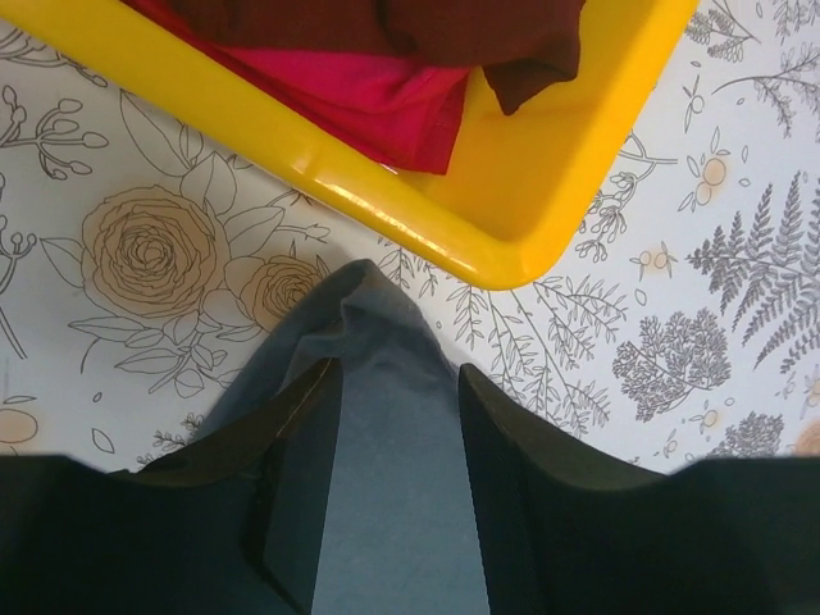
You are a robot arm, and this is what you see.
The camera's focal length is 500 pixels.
### How much lateral travel brings the tool tip in line with the floral-patterned table cloth at x=155, y=255?
Options: 7.1 cm left | 7.1 cm right
7.1 cm left

### If we only count the gripper's forward direction, how far is the floral-patterned table cloth at x=155, y=255 from the fingertips?
Options: 1.1 cm | 2.5 cm
2.5 cm

### How far away is the blue cloth at x=400, y=545 from the hand's fingertips?
Options: 5.9 cm | 3.7 cm | 9.4 cm
9.4 cm

